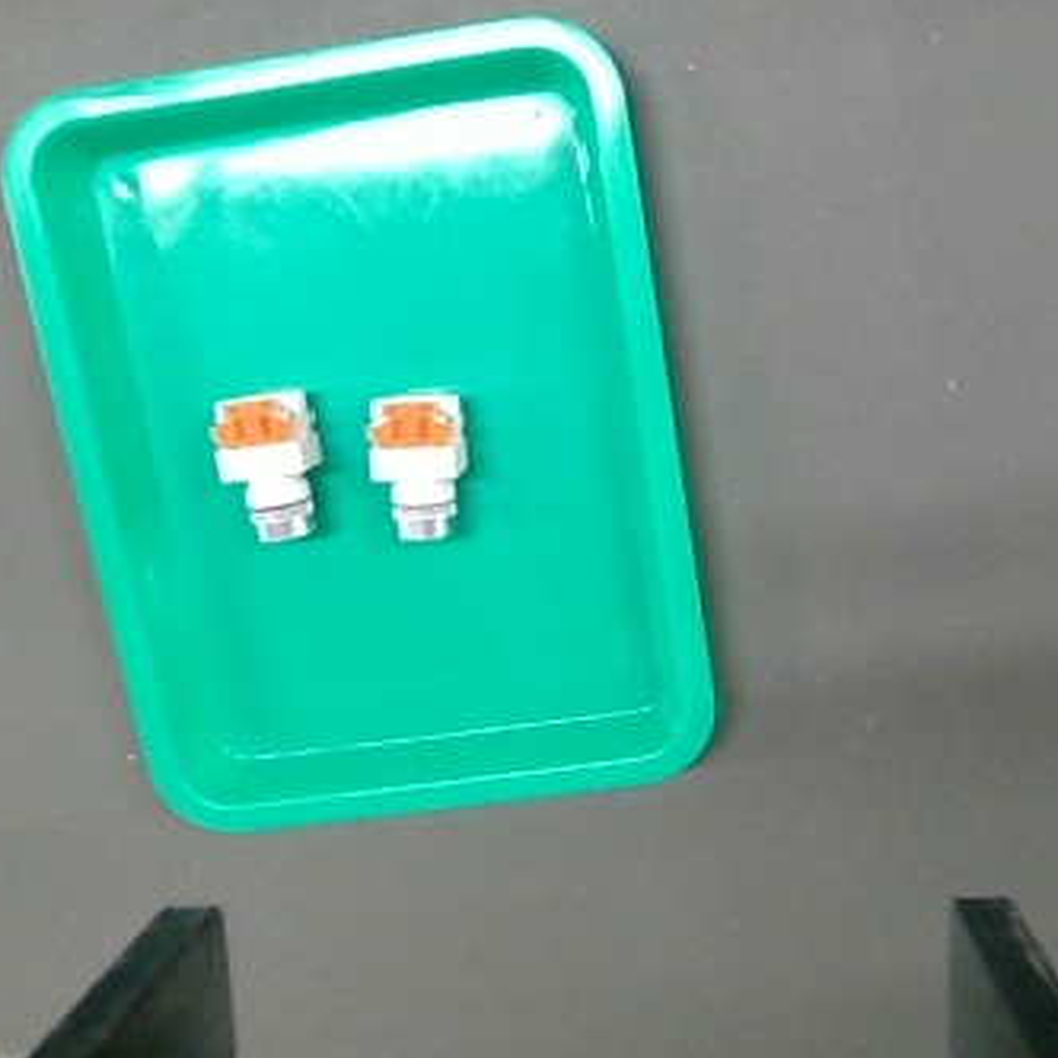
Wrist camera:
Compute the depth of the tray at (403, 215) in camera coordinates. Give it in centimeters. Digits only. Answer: 53.5
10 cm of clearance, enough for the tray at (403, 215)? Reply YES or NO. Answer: NO
